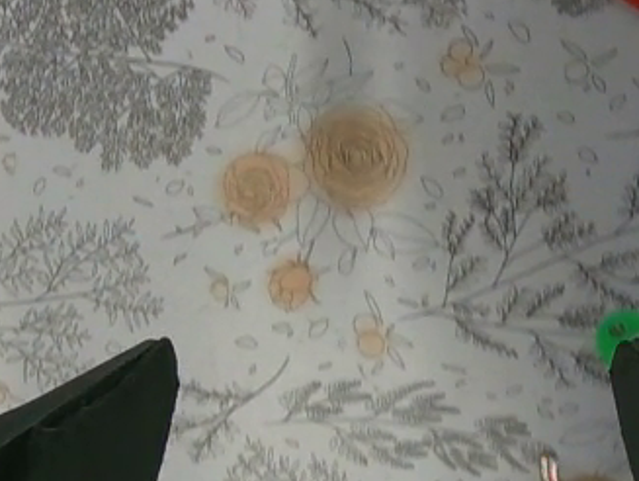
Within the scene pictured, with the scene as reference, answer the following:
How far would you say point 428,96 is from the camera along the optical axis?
276 millimetres

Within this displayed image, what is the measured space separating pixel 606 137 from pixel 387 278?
95 mm

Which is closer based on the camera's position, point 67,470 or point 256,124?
point 67,470

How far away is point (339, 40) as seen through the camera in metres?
0.282

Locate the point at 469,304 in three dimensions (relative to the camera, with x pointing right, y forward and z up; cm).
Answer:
(5.6, 28.3, -2.4)

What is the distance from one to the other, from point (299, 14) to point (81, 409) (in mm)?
207

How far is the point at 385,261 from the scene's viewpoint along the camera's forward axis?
11.39 inches

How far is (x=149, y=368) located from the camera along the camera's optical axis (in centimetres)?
13.6

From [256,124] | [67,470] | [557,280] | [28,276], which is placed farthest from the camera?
[28,276]

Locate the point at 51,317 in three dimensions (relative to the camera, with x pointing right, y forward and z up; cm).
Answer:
(-11.2, 33.3, -3.3)

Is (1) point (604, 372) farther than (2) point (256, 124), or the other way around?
(2) point (256, 124)

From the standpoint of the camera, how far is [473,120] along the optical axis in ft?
0.894

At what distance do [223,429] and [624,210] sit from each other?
181 mm

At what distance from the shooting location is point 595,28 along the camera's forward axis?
256 millimetres

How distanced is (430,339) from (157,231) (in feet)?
0.383

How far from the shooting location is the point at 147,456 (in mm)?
136

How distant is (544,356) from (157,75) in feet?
0.598

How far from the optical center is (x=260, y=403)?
0.313 meters

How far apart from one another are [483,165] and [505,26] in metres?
0.049

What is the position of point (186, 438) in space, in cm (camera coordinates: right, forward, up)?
(-5.5, 32.4, -8.3)

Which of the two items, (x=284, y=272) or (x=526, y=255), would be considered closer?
(x=526, y=255)

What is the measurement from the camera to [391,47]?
277 millimetres

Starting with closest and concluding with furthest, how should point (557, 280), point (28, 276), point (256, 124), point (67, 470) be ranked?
point (67, 470), point (557, 280), point (256, 124), point (28, 276)
